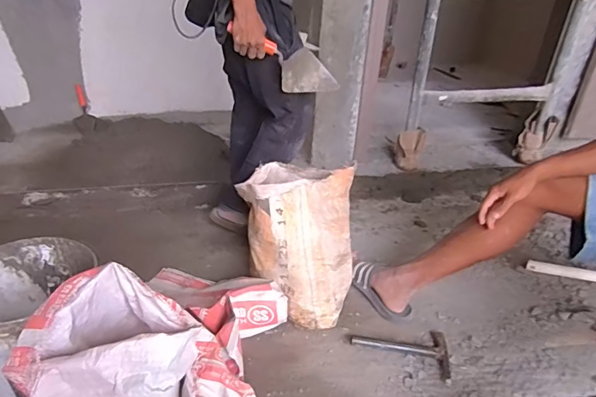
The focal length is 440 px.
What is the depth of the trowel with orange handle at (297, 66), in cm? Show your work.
Endpoints: (264, 38), (337, 89)
Physical span ≈ 23.0 cm
Apparent span = √((337 − 264)² + (89 − 38)²) = 89 px
Distance = focal length × physical span / apparent span = 440 × 23.0 / 89 = 113.7 cm
